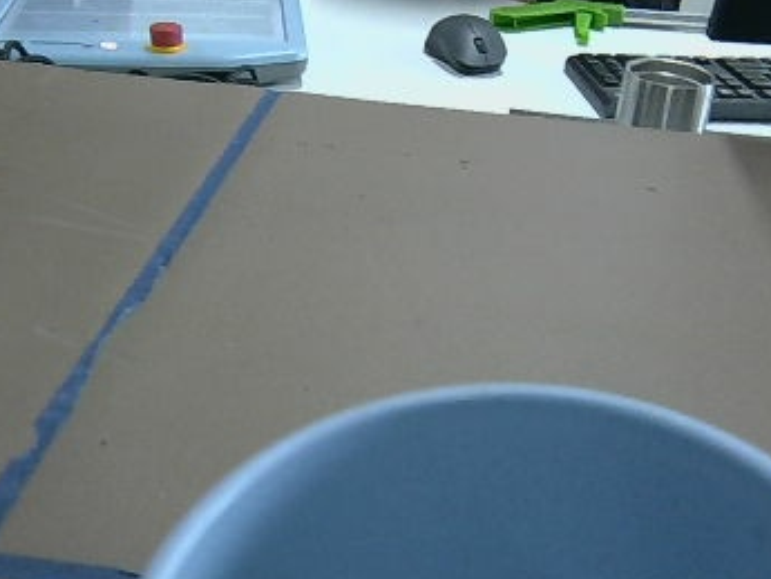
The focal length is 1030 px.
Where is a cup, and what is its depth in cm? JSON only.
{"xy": [667, 95], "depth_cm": 64.9}
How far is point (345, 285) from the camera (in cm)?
44.2
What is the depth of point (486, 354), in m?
0.404
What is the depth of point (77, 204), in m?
0.489
